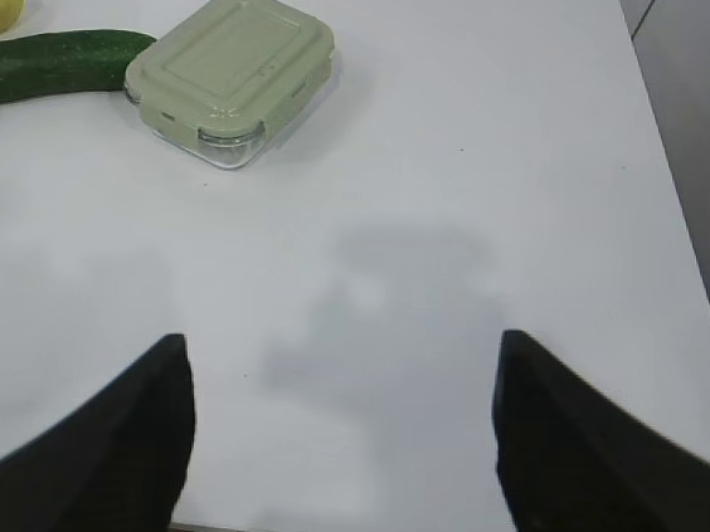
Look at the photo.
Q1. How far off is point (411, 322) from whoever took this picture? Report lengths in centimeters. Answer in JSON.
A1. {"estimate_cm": 38.9}

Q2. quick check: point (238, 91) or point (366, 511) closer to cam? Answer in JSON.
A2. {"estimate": "point (366, 511)"}

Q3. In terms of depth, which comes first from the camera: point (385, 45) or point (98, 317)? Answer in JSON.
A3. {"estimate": "point (98, 317)"}

